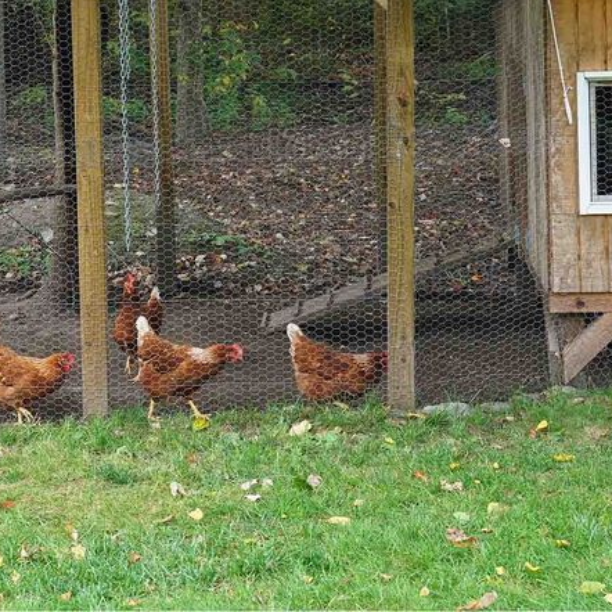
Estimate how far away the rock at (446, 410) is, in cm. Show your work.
Opposite edges: (421, 409), (473, 409)
Physical span ≈ 25.4 cm
Span in the image = 473 - 421 = 52 px
Focal length ≈ 1210 px
Distance = focal length × physical span / span in the image = 1210 × 25.4 / 52 = 591.0 cm
